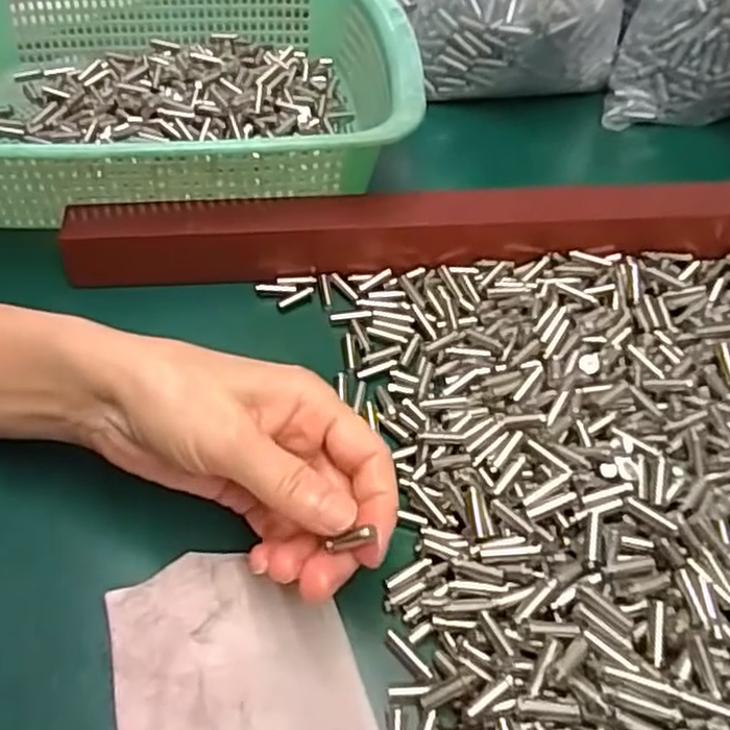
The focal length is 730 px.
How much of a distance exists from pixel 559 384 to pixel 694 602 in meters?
0.098

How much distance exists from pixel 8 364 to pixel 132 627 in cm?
11.0

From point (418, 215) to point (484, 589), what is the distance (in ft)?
0.592

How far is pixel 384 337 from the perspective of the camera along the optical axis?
1.218ft

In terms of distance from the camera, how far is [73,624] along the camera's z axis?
28.1cm

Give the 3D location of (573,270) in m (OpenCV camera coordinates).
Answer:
(0.107, -0.051, 0.396)

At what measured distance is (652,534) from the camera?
303 millimetres

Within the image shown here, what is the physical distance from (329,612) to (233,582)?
1.52 inches

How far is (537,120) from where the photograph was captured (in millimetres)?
512

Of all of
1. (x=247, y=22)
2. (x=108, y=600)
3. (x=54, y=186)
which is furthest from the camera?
(x=247, y=22)

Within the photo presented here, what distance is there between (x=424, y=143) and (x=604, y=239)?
160 millimetres

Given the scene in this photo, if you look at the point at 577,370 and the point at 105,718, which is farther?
the point at 577,370

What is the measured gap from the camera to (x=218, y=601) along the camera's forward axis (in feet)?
0.950

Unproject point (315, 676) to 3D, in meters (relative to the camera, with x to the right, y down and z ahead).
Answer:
(-0.019, 0.111, 0.281)

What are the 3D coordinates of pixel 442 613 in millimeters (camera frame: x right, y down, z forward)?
(27, 89, 288)

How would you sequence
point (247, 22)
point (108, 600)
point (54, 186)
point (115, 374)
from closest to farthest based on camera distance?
point (115, 374) < point (108, 600) < point (54, 186) < point (247, 22)

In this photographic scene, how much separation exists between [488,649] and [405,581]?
3.7 centimetres

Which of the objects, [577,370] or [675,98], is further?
[675,98]

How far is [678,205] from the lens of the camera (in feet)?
1.295

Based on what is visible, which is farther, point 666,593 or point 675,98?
point 675,98

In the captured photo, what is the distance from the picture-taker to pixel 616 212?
38.7 centimetres

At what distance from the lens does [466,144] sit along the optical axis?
507 millimetres

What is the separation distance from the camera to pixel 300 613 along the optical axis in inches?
11.51
